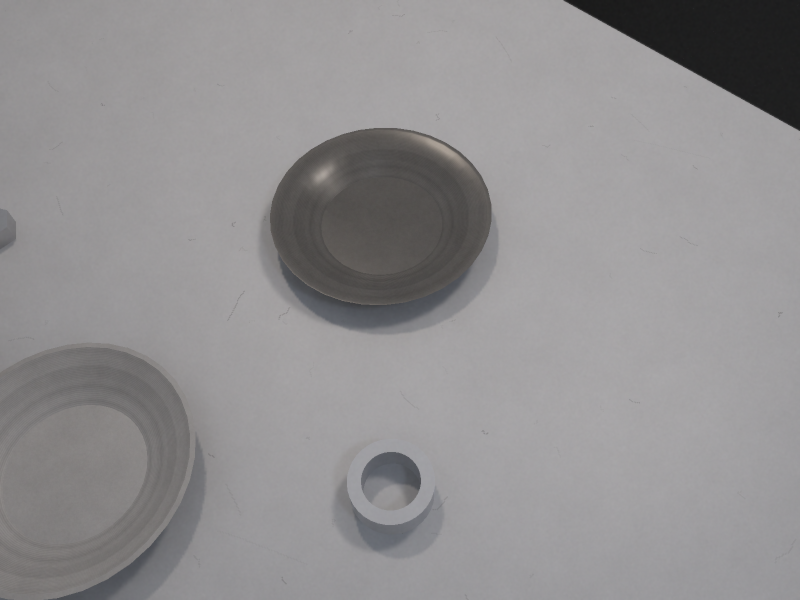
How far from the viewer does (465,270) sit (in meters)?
0.479

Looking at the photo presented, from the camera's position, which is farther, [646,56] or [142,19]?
[142,19]

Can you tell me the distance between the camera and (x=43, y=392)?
45.4 centimetres

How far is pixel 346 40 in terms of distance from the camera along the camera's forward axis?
618 millimetres

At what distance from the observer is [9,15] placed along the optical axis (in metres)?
0.646

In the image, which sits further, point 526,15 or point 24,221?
point 526,15

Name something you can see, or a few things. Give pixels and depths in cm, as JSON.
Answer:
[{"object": "plate", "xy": [86, 465], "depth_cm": 43.7}]

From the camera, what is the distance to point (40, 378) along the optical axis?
45.4 cm

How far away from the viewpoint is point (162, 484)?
42.2cm

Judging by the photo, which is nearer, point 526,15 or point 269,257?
point 269,257

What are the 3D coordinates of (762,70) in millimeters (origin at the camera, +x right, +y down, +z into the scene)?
(790, -500, 1689)

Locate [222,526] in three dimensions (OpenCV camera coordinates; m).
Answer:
(-0.097, 0.123, 0.421)

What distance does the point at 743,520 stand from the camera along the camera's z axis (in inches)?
16.33

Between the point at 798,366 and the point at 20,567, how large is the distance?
44.8cm

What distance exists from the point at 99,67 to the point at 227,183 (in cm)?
16.7

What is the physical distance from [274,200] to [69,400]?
177 mm

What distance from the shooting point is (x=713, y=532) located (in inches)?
16.22

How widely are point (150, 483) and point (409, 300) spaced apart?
0.591ft
